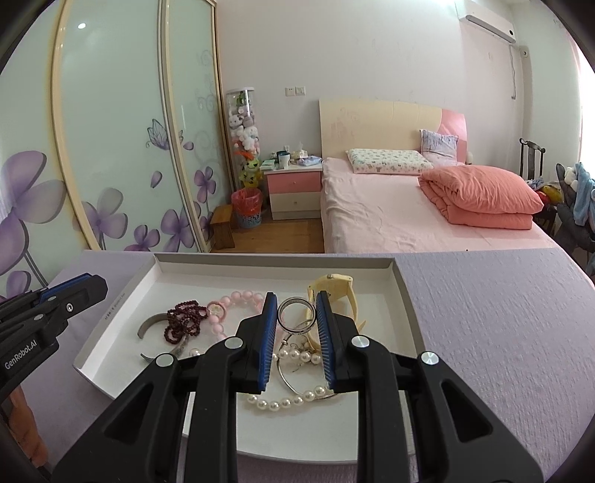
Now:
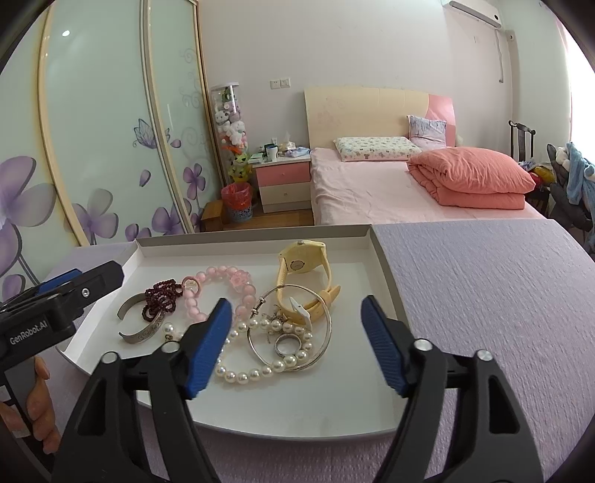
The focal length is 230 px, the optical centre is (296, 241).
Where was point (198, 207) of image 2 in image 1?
[207, 211]
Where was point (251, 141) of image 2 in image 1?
[264, 147]
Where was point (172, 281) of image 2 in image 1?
[194, 303]
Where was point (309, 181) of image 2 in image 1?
[319, 191]
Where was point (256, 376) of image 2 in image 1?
[287, 404]
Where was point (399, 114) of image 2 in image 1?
[412, 128]
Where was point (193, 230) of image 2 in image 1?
[202, 234]
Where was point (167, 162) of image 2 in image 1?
[178, 164]
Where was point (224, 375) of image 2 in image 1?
[256, 402]
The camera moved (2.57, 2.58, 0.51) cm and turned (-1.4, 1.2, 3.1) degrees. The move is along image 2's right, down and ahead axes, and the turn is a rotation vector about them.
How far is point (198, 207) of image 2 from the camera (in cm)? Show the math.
In image 1: (207, 211)
Lens distortion: too large to triangulate
Depth ≈ 165.3 cm
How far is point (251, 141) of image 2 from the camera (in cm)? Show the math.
In image 1: (264, 147)
Lens distortion: too large to triangulate
Depth ≈ 197.7 cm
